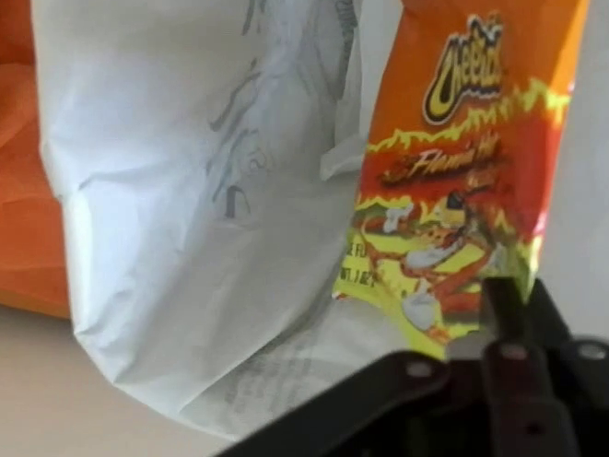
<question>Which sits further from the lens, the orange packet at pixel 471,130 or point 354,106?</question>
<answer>Point 354,106.</answer>
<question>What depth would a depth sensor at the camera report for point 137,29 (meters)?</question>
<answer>Around 0.213 m.</answer>
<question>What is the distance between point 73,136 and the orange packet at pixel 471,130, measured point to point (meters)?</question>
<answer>Around 0.113 m.</answer>
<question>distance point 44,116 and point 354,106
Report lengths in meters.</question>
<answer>Around 0.220 m.</answer>
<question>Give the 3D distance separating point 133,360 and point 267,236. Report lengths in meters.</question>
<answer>Around 0.093 m.</answer>
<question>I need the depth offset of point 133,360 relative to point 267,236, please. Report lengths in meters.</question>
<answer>Around -0.073 m.</answer>
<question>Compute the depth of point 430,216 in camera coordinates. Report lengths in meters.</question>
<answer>Around 0.183 m.</answer>
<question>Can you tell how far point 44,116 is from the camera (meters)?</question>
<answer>Around 0.201 m.</answer>
